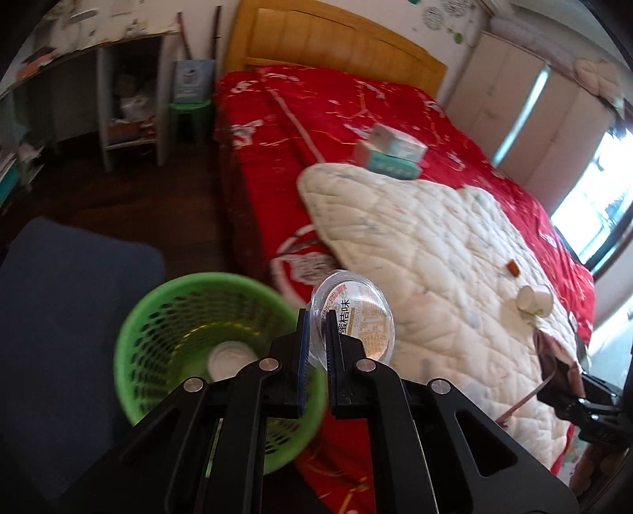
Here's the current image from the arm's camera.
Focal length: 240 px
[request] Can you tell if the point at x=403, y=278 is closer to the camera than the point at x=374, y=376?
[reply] no
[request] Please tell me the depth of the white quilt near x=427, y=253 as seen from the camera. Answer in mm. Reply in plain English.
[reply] Estimated at 344 mm.
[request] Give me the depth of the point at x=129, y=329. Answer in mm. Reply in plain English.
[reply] The camera is 222 mm from the point at x=129, y=329.
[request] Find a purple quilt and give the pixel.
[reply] I don't see the purple quilt anywhere in the frame.
